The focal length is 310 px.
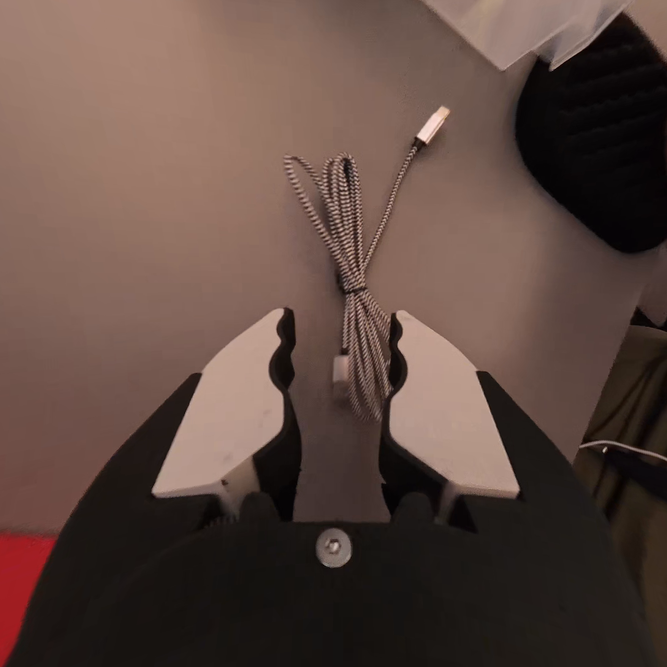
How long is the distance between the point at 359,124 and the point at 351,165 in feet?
0.104

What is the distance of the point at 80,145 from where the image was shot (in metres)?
0.161

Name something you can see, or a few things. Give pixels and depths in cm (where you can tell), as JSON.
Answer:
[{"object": "grey tabletop", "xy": [137, 167], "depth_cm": 16.8}, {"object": "bundled black-and-white braided cable", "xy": [354, 246]}]

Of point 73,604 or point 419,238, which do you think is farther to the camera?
point 419,238

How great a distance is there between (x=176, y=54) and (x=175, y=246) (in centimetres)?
10.0

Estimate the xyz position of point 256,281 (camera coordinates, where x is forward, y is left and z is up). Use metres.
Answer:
(0.191, 0.047, 0.032)

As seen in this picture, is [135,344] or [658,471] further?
[658,471]

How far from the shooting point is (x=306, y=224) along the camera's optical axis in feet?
0.637

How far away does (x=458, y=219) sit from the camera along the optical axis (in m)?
0.220

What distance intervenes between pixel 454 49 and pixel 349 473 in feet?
0.988

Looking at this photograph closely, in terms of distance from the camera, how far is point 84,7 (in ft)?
0.506

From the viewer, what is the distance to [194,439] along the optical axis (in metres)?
0.073

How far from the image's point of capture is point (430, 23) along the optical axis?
19.6cm

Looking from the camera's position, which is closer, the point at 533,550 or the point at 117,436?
the point at 533,550

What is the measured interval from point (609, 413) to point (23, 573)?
0.473m

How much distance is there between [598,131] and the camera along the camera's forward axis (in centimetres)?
21.7

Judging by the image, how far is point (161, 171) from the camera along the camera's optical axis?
0.171 meters

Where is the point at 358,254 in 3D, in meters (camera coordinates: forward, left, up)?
(0.194, -0.016, 0.050)
